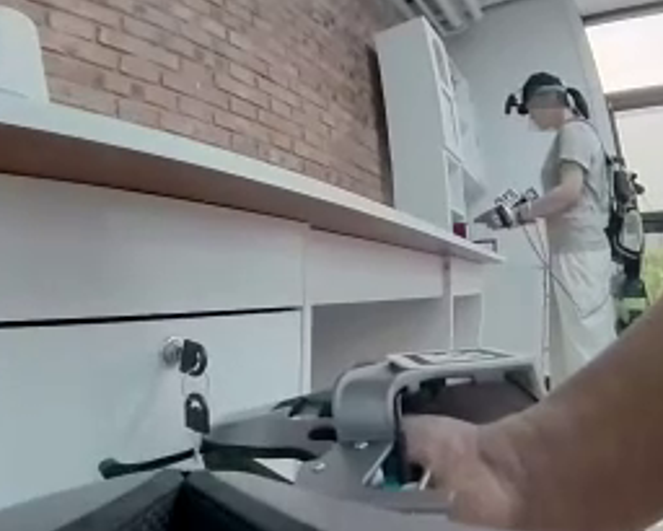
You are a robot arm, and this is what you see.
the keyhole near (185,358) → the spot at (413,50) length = 1.957 m
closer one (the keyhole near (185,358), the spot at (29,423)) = The spot at (29,423)
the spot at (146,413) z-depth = 0.218 m
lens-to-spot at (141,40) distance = 0.798 m
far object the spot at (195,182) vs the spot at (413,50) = The spot at (413,50)
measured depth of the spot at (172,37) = 0.882 m
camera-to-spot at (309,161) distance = 1.388 m
